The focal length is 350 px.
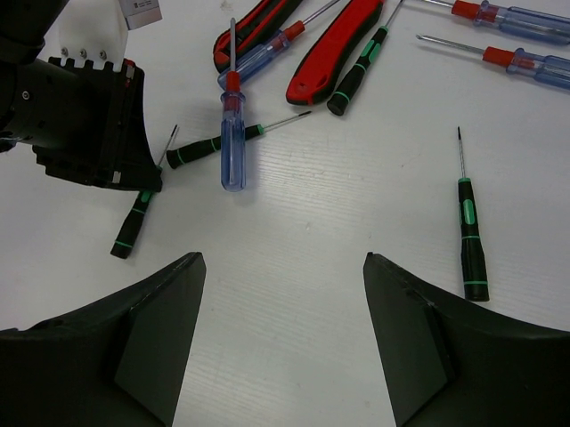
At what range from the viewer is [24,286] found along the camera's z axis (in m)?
0.362

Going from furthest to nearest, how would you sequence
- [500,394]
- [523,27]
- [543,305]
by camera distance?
[523,27] → [543,305] → [500,394]

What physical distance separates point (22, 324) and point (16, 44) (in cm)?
29.0

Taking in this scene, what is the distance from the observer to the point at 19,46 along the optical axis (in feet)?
0.607

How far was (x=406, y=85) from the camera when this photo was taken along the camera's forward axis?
1.048 ft

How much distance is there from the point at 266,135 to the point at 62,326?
0.942ft

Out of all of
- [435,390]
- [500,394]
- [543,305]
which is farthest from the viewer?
[543,305]

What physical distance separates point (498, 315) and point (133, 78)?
10.96 inches

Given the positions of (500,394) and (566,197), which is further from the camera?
(566,197)

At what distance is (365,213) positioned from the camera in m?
0.300

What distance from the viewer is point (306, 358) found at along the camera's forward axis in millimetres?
283

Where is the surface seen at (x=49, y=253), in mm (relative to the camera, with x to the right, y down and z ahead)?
(-244, 43, 365)

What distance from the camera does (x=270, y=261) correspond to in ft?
1.014

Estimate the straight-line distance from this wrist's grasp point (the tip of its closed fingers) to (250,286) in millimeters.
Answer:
167

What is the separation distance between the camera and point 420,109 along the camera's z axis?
0.311 m

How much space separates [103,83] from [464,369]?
0.924 ft

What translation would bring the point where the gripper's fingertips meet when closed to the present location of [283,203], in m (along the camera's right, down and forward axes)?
(0.002, -0.029, 0.170)

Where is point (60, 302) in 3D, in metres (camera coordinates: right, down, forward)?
(-0.222, 0.091, 0.347)

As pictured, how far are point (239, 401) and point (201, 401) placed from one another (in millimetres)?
33

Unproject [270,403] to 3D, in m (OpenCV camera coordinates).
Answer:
(-0.009, 0.154, 0.281)

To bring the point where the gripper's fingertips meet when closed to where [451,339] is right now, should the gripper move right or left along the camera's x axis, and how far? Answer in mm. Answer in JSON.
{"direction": "right", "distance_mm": 34}

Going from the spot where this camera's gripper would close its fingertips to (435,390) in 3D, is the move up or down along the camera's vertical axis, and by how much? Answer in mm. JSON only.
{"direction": "down", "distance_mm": 19}

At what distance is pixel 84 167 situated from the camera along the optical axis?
0.868 ft

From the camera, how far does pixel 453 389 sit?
0.226 feet

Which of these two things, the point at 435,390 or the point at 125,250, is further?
the point at 125,250

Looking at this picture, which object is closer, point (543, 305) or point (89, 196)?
point (543, 305)

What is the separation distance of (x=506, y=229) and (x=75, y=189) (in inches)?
16.35
